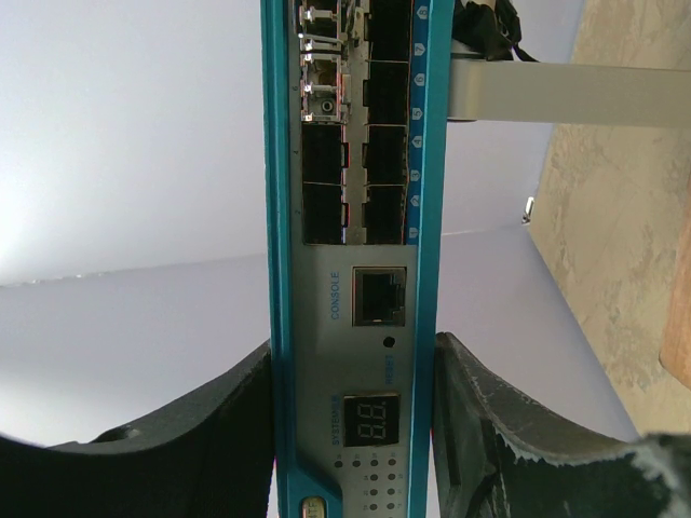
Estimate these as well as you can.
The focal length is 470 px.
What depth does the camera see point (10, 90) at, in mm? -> Maybe 569 millimetres.
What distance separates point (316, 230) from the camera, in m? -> That's 0.112 metres.
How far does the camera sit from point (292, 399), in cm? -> Point (292, 399) sits about 12.0 centimetres away.
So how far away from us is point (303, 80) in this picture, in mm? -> 102 millimetres or so.
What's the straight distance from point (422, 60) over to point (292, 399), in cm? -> I'd say 8.8 centimetres.
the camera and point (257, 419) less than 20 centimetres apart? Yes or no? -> yes
